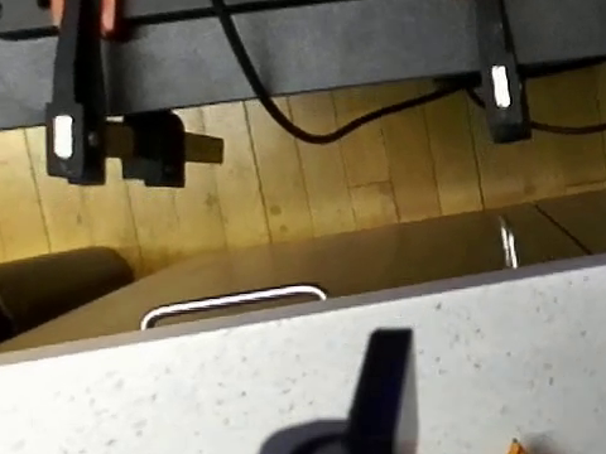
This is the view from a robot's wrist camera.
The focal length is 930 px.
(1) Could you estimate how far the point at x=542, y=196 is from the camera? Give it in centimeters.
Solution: 134.3 cm.
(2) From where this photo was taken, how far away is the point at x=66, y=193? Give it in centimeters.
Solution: 145.4 cm.
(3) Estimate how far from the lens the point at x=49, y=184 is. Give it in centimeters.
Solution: 145.7 cm.
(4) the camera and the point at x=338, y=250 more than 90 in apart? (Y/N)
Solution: N.
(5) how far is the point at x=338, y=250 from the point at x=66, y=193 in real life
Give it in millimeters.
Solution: 528 mm.
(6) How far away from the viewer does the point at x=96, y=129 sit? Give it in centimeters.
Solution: 46.8 cm.
